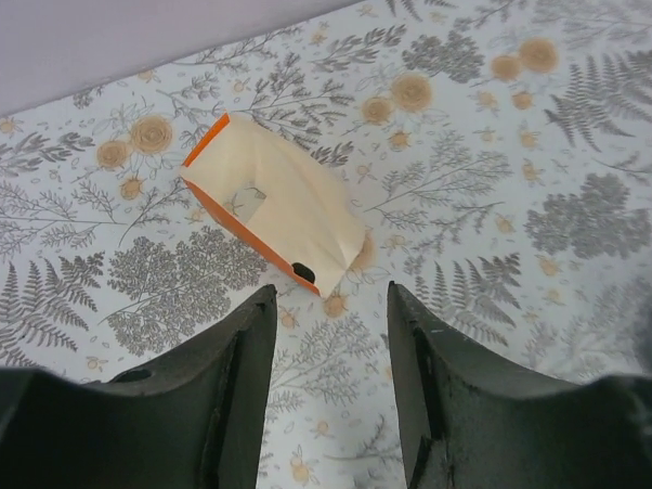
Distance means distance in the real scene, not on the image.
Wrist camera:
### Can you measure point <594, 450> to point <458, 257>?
About 15.0 inches.

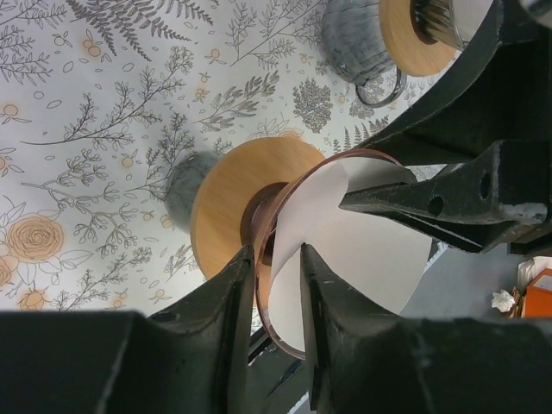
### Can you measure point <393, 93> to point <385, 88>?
About 3.8 inches.

